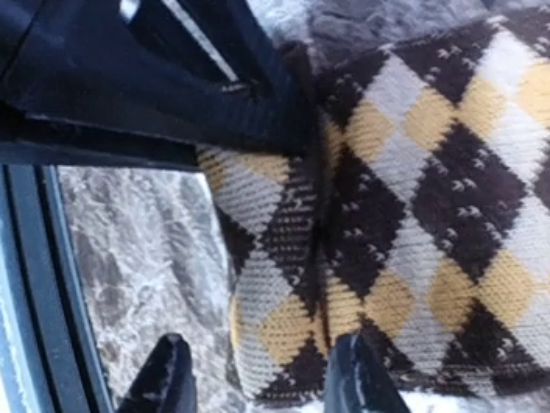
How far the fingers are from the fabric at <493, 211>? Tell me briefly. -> The fabric at <493, 211> is 6.4 cm away.
